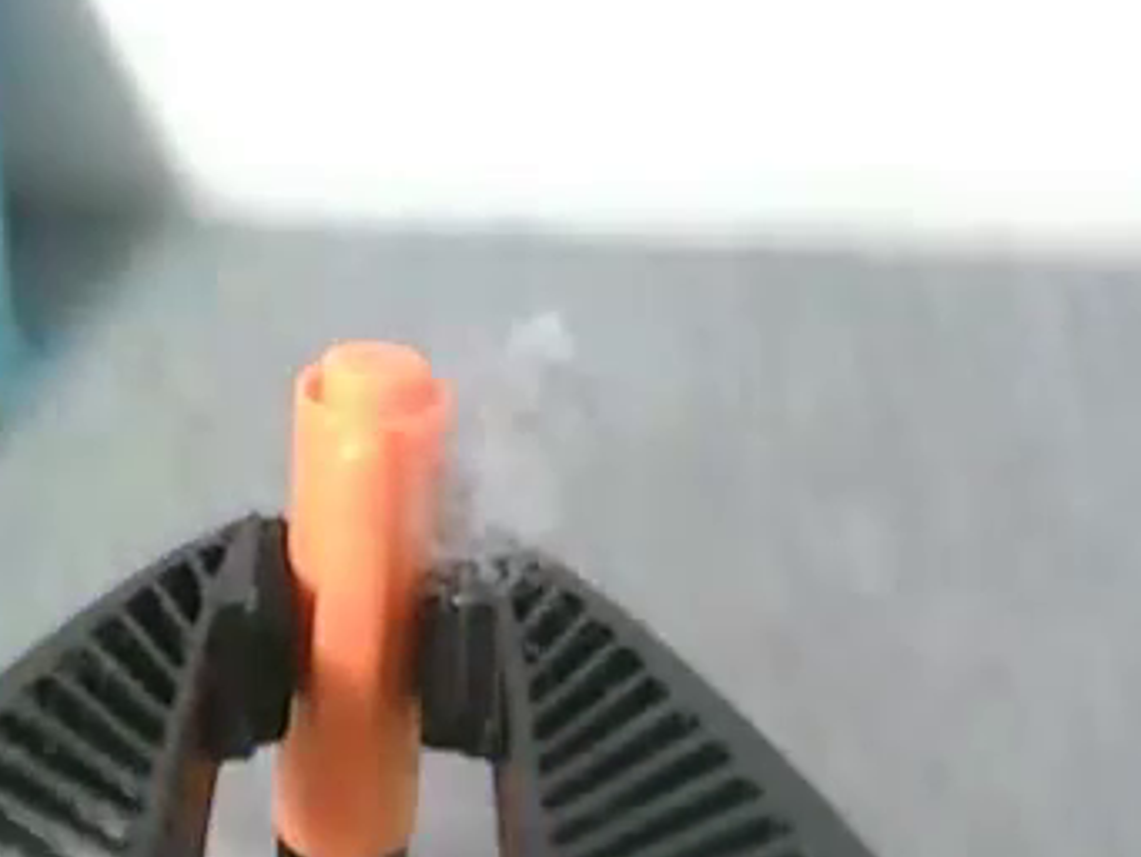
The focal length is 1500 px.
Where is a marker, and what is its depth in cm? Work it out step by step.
Location: (369, 423)
Edges: (291, 705), (415, 713)
Apparent size = √((415 − 291)² + (713 − 705)²) = 124 px
Physical size ≈ 1.0 cm
Distance = focal length × physical size ÷ apparent size = 1500 × 1.0 ÷ 124 = 12.1 cm
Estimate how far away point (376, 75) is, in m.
0.63
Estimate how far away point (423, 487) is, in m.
0.12
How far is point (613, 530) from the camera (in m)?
0.51
